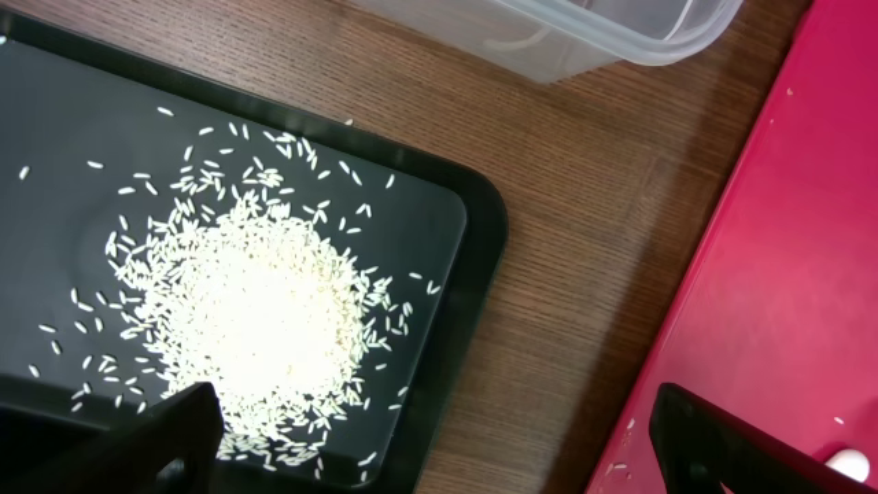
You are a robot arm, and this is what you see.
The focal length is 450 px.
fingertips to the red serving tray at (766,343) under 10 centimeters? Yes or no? no
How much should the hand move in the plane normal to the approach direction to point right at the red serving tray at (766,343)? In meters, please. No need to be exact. right 0.18, then down 0.08
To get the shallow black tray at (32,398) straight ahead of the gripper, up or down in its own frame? down
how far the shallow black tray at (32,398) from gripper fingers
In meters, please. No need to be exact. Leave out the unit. 0.23
